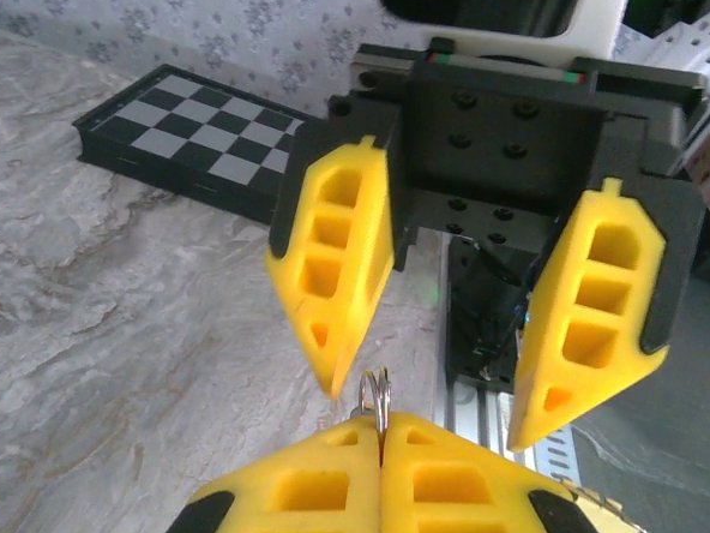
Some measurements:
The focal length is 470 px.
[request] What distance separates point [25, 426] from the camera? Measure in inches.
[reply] ~11.9 inches
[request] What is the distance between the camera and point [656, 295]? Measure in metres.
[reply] ~0.100 metres
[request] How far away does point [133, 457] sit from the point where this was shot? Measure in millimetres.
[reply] ~305 millimetres
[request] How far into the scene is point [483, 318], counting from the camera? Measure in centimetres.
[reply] ~45.3 centimetres
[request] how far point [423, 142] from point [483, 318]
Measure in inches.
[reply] ~13.4 inches
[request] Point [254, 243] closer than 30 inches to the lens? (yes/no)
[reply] yes
